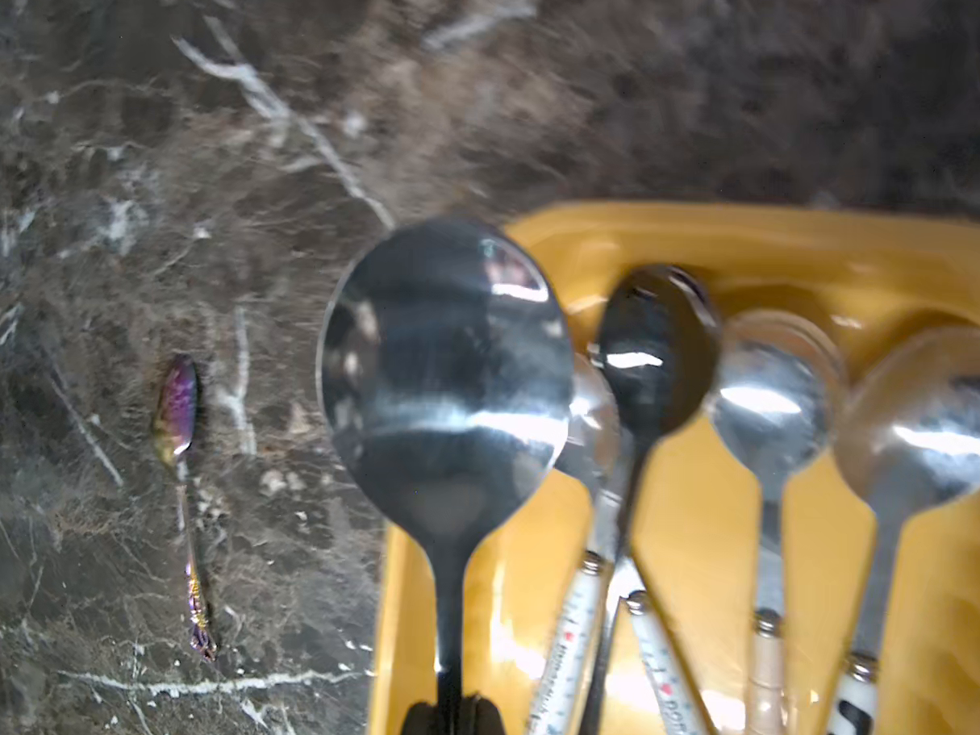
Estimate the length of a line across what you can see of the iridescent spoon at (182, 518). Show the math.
Physical size: about 15.9 cm
Edges: (171, 364), (192, 646)
Size in the image = sqrt((192 - 171)^2 + (646 - 364)^2) = 283 px
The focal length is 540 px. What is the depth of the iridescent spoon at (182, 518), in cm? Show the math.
Depth = focal length * physical size / size in the image = 540 * 15.9 / 283 = 30.3 cm
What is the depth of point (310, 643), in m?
0.28
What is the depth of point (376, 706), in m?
0.18
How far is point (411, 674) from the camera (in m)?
0.19
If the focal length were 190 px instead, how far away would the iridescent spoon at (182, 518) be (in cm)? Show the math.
Depth = focal length * physical size / size in the image = 190 * 15.9 / 283 = 10.7 cm
